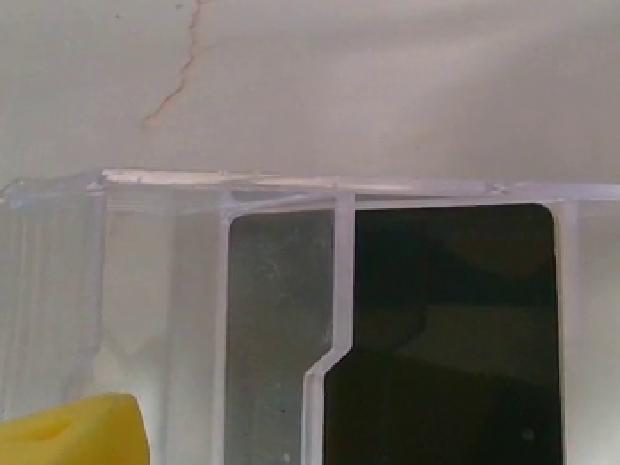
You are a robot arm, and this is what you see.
Operator: From the camera, how far is the point at <610, 220>, in cm? Leave out the unit.
Robot: 17
Operator: The point at <581, 380> closer than 10 cm to the lens? True or false?
Robot: False.
Operator: Tell me the distance between the camera and the point at <100, 255>. (Unit: cm) Leave out the unit.
Robot: 14
Operator: Is the point at <148, 300> further back in the scene than the point at <533, 146>? True or false?
Robot: False.
Operator: Find the distance between the point at <471, 93> and the camera. (Unit: cm) Leave out the unit.
Robot: 16
